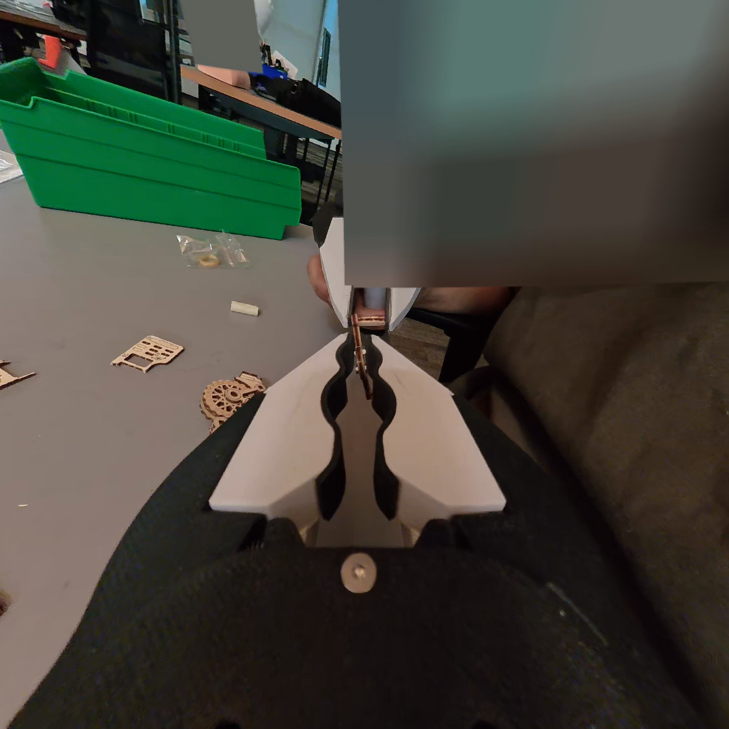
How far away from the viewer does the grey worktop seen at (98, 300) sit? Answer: 0.255 meters
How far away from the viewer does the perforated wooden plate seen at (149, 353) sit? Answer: 0.228 meters
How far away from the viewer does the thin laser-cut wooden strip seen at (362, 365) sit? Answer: 0.134 meters
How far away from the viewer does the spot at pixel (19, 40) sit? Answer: 1.727 meters
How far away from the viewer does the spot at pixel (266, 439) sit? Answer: 0.079 meters
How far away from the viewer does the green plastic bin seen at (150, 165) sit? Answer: 0.335 meters
